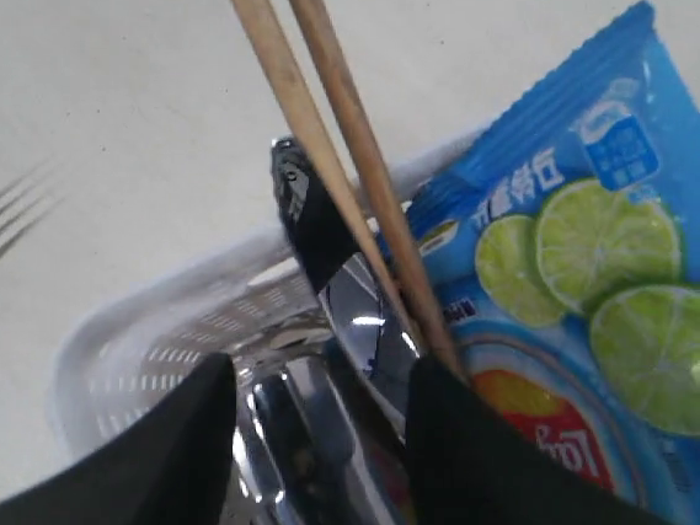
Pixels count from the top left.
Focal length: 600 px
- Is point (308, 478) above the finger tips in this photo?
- No.
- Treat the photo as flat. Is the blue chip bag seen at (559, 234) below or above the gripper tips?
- Above.
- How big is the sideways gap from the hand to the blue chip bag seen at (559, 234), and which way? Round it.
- Right by 4 centimeters.
